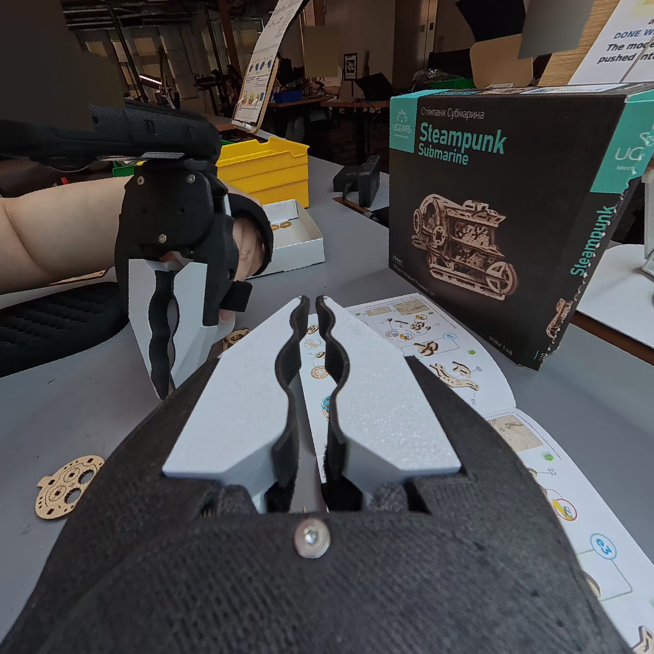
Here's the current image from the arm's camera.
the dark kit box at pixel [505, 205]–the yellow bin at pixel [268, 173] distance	41.2 cm
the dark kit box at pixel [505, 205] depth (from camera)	20.5 cm
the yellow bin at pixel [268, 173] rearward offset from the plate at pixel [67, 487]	31.1 cm
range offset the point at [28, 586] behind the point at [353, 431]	8.7 cm
